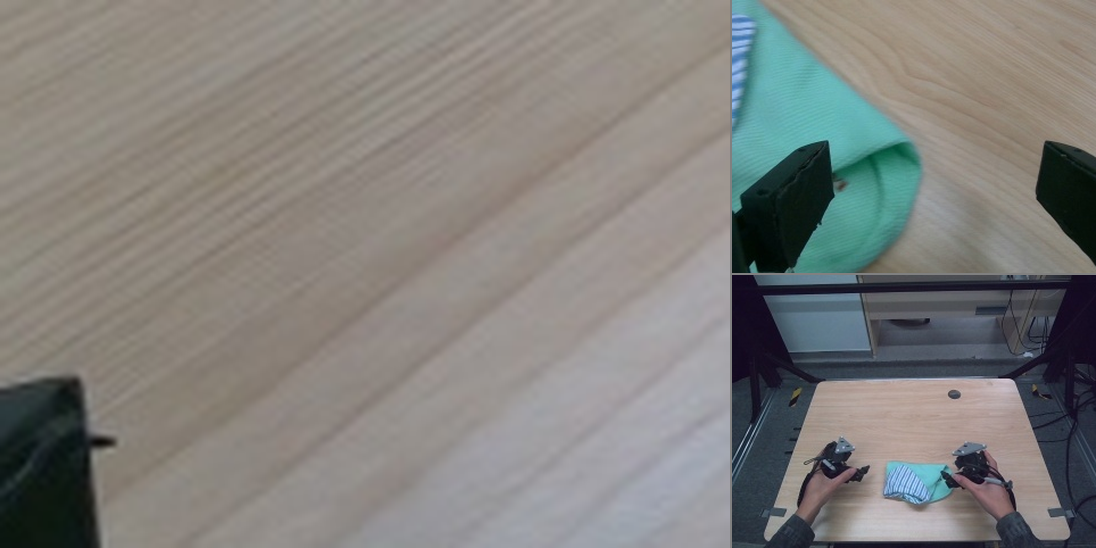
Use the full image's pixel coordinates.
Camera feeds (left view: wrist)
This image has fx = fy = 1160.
the point at (x=39, y=263) depth value (inches) ... 6.1
the point at (x=572, y=528) depth value (inches) ... 5.0
the point at (x=205, y=454) depth value (inches) ... 5.5
the point at (x=338, y=316) depth value (inches) ... 5.7
the point at (x=343, y=513) depth value (inches) ... 5.2
the point at (x=716, y=401) depth value (inches) ... 5.2
the point at (x=407, y=104) distance from viewpoint (inches) ... 6.2
